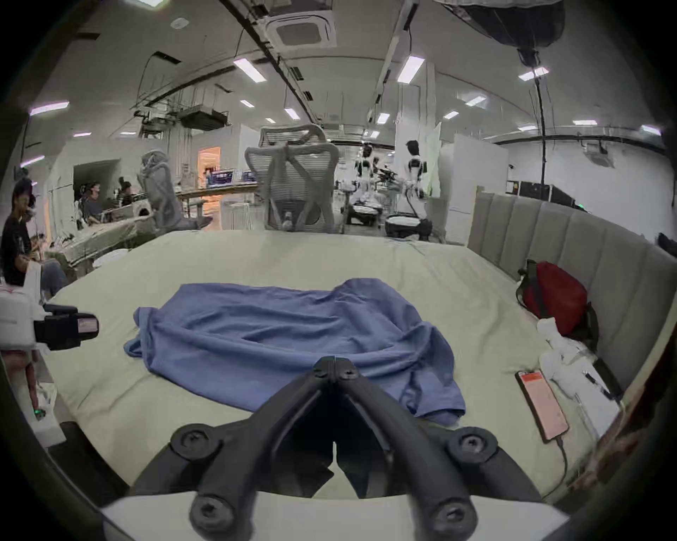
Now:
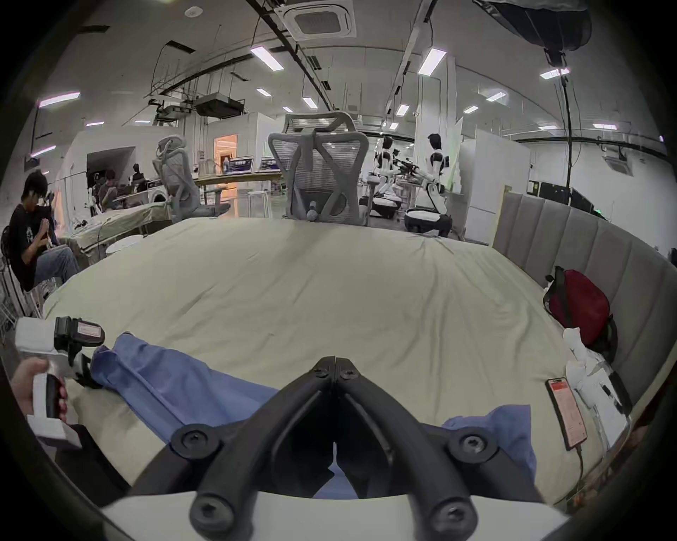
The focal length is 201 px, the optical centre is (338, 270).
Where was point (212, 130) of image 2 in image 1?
[196, 143]
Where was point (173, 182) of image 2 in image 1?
[156, 196]
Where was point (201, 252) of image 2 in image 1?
[182, 264]
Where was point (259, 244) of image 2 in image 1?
[236, 255]
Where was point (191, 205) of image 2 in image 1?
[174, 218]
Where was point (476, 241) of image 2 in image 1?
[454, 242]
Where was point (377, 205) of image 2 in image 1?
[358, 213]
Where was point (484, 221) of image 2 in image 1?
[464, 223]
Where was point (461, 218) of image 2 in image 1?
[441, 221]
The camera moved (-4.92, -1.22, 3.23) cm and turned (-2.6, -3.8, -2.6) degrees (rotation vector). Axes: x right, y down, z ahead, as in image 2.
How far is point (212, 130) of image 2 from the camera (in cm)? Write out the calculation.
Match in image 1: (196, 143)
Lens distortion: too large to triangulate
Depth ≈ 520.4 cm
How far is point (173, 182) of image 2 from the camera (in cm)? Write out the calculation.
Match in image 1: (156, 196)
Lens distortion: too large to triangulate
Depth ≈ 120.5 cm
